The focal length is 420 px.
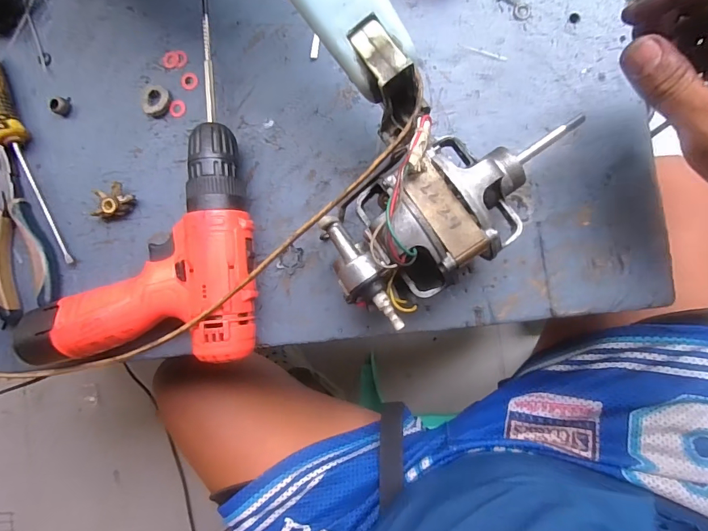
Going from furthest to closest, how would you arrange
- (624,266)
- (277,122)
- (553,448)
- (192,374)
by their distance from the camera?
(192,374) > (553,448) > (277,122) > (624,266)

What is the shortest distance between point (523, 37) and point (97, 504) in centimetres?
140.0

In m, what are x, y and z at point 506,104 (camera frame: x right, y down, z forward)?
(0.122, -0.129, 0.341)

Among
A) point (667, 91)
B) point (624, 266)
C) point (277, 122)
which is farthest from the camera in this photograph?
point (277, 122)

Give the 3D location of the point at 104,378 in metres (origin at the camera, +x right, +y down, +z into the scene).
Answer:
(-0.629, 0.283, 1.065)

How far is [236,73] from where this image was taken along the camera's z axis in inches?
14.66

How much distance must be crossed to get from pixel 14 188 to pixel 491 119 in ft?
1.393

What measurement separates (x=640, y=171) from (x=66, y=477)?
144.8 cm

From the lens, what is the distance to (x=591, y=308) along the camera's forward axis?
0.323 metres

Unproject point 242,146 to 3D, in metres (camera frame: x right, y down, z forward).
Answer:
(-0.096, -0.103, 0.365)

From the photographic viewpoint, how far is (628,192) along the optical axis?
1.065 feet

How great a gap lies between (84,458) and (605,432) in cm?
125.0

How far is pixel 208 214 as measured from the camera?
314 millimetres

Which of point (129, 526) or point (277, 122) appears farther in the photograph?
point (129, 526)

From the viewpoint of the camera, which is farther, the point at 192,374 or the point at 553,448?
the point at 192,374

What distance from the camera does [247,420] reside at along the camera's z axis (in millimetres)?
500

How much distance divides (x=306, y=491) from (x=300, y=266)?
9.61 inches

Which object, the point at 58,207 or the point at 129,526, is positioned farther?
the point at 129,526

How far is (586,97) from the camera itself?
33.3 cm

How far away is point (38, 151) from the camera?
39.2 centimetres

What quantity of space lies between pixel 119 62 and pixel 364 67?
0.268 meters

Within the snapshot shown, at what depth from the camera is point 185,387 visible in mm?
487

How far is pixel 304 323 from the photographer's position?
354 millimetres
